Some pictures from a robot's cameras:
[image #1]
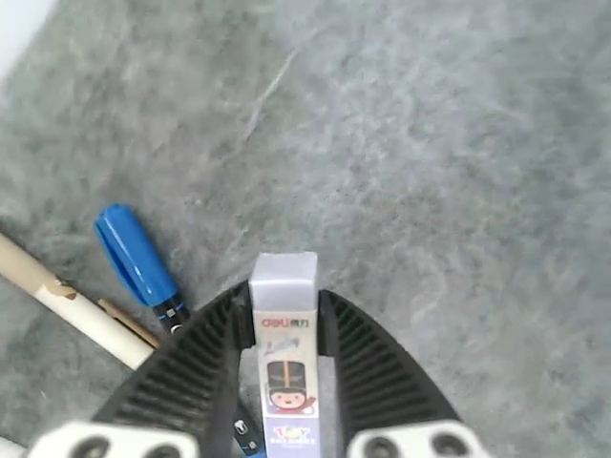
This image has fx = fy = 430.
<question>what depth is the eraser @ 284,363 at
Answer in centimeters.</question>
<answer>12.8</answer>
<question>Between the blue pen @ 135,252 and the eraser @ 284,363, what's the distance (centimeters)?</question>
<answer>7.5</answer>
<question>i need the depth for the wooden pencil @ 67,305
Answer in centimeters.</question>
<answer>17.1</answer>
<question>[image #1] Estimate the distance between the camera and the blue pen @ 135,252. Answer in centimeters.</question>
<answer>16.3</answer>
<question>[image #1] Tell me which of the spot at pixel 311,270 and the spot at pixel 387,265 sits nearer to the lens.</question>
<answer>spot at pixel 311,270</answer>
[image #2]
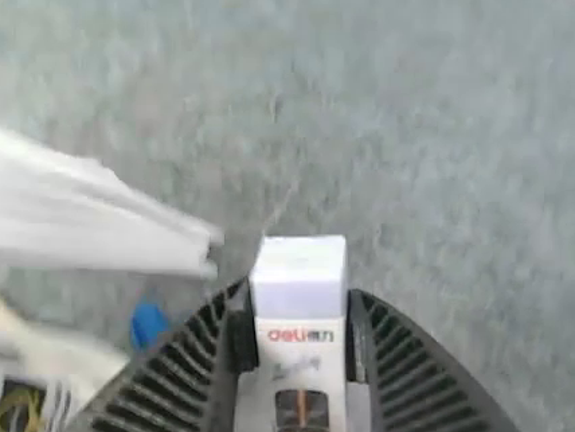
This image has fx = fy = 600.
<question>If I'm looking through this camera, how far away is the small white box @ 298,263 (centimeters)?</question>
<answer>12.6</answer>
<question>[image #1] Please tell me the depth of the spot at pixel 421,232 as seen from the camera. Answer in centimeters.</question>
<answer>17.3</answer>
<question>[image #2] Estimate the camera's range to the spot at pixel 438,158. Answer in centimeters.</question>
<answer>32.4</answer>
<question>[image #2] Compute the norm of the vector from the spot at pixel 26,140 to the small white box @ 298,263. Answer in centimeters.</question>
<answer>25.1</answer>
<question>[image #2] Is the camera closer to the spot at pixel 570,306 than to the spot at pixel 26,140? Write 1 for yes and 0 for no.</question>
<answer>1</answer>
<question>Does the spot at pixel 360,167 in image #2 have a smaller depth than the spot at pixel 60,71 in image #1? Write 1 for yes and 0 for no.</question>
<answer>0</answer>
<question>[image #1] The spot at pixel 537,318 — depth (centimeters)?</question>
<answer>18.1</answer>
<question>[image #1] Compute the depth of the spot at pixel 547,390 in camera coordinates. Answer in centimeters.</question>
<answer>18.7</answer>
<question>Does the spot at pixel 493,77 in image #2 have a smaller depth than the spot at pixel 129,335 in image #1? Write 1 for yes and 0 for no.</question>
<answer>0</answer>
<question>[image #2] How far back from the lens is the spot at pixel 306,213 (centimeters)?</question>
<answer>30.7</answer>
